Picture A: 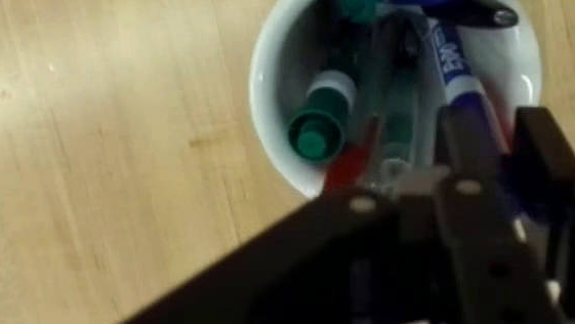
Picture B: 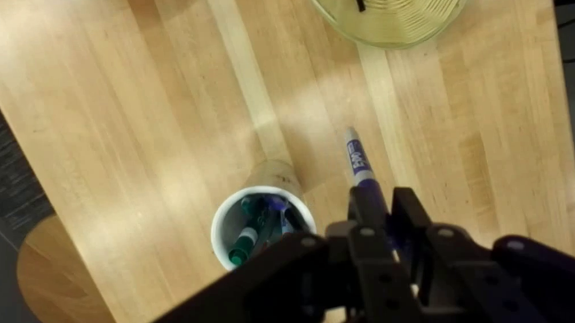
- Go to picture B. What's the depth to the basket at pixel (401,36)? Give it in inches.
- 15.6 in
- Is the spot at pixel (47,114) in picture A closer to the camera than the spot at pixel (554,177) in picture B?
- Yes
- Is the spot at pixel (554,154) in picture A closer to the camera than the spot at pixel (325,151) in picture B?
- Yes
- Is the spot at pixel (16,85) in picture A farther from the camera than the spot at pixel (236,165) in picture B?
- No
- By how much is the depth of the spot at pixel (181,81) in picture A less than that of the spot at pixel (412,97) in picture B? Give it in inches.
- 3.1 in
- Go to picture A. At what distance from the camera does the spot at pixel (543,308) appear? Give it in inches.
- 3.6 in
